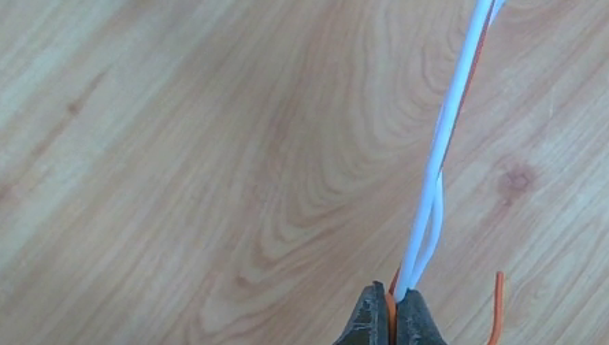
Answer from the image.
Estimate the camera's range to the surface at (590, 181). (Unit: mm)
about 215 mm

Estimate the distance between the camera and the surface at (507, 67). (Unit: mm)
about 218 mm

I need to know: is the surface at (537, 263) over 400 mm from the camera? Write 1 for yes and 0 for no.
0

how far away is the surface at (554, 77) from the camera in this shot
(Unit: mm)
about 218 mm

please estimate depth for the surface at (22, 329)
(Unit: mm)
about 214 mm

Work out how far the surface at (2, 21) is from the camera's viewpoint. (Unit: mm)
about 220 mm

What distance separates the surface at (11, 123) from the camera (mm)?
about 218 mm

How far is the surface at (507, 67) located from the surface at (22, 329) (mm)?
about 195 mm

